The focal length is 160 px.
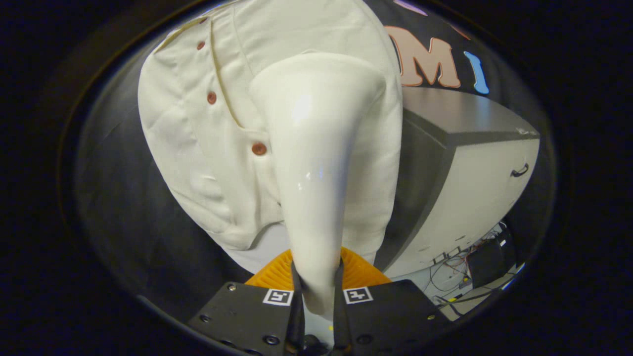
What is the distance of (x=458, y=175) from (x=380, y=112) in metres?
0.12

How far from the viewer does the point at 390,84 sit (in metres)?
0.10

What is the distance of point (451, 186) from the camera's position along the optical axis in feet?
0.50

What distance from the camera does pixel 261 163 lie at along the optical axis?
15.4cm

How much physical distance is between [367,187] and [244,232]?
20.6cm

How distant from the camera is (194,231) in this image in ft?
1.23

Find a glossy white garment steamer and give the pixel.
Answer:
(316, 163)

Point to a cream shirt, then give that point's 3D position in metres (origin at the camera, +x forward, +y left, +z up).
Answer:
[198,134], at (0.138, 0.141, 0.066)

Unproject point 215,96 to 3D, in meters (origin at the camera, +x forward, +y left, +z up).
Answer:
(0.112, 0.105, 0.101)

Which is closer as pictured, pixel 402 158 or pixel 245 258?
pixel 402 158

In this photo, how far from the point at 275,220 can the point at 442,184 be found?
0.21 m

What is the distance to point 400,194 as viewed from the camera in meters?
0.21

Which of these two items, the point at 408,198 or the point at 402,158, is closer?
the point at 402,158

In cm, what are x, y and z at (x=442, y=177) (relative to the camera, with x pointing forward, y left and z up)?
(13.8, -13.0, 0.8)

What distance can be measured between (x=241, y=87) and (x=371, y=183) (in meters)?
0.17

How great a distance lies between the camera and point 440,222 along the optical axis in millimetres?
221

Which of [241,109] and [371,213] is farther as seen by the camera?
[371,213]

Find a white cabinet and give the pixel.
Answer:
[474, 198]

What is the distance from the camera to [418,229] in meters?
0.22

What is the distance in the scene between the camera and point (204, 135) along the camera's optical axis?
139 mm
